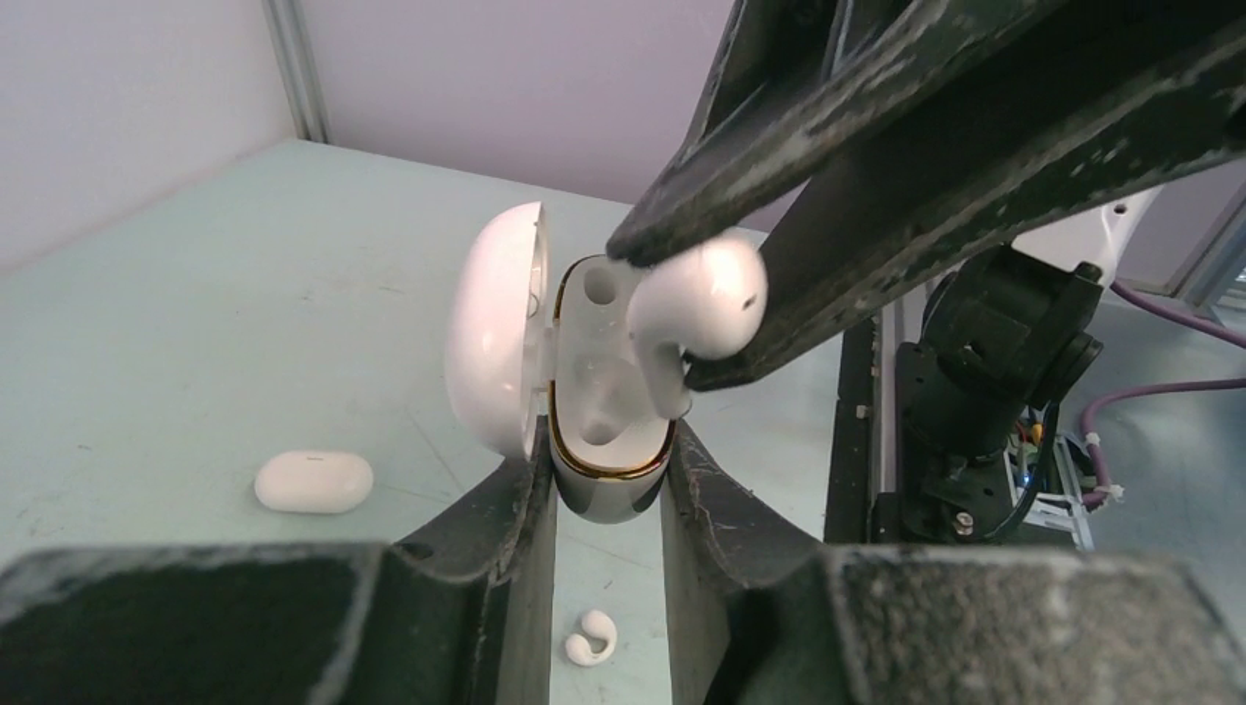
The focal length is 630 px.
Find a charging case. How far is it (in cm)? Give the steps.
Position in the image: (525, 363)
Opposite edges: (457, 290), (673, 435)
Apparent span = √((673 - 457)² + (435 - 290)²) = 260 px
Real span ≈ 4.4 cm
Distance from the camera = focal length × real span / apparent span = 630 × 4.4 / 260 = 10.7 cm
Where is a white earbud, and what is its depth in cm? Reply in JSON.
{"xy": [698, 300], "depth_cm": 7.6}
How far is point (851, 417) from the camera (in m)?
0.486
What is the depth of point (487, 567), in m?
0.065
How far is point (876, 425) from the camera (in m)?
0.475
